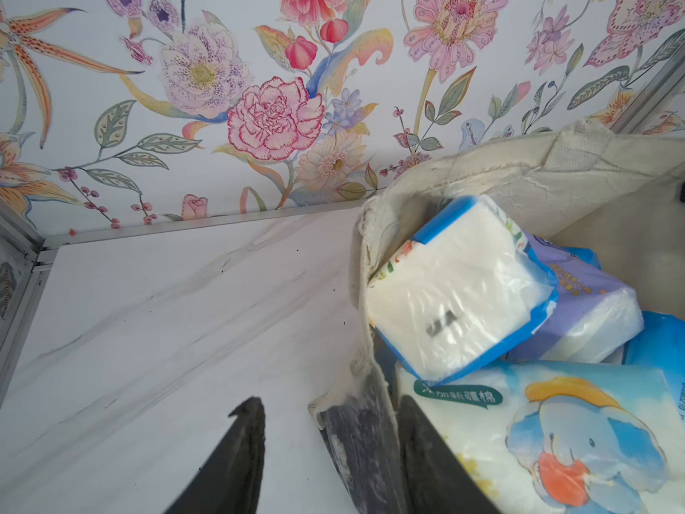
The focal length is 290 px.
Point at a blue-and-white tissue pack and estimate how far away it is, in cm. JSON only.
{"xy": [461, 297], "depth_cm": 14.4}
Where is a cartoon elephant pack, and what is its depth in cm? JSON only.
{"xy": [592, 455], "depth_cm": 13.2}
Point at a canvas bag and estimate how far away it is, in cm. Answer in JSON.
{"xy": [552, 175], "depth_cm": 20.3}
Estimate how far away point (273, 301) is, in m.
0.456
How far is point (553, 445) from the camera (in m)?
0.136
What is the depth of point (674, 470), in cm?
13.1
